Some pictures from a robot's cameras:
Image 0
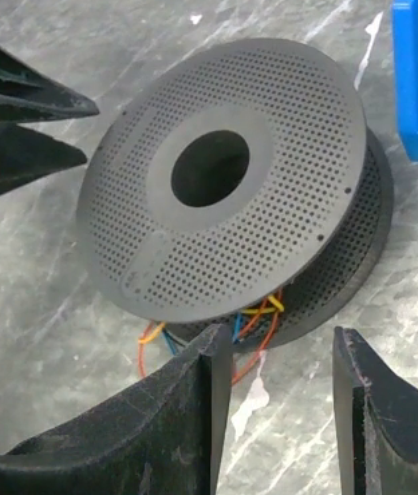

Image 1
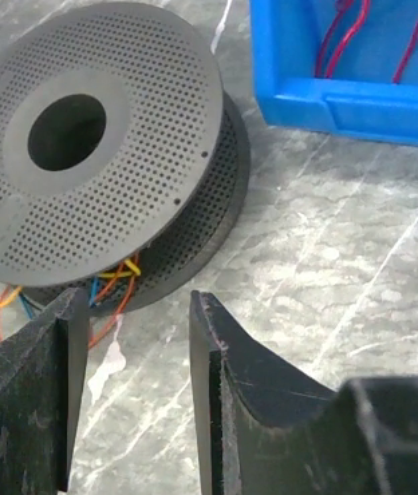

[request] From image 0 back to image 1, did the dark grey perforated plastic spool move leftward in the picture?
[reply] yes
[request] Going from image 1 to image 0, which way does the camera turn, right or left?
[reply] left
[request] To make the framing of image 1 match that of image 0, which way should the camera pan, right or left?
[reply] left
